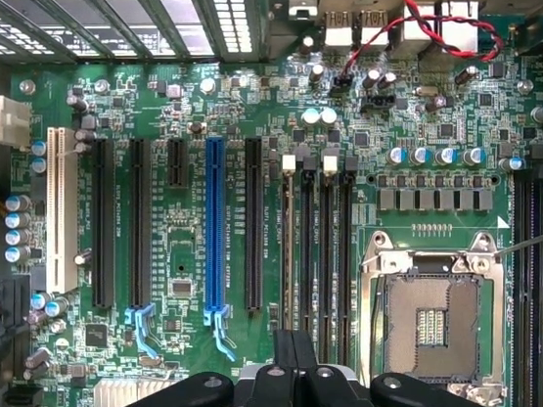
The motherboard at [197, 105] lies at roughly 209 millimetres from the camera.
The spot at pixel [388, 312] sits 209 millimetres from the camera.
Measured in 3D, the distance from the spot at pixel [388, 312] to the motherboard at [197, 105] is 153 millimetres.
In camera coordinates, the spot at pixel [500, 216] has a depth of 209 millimetres.
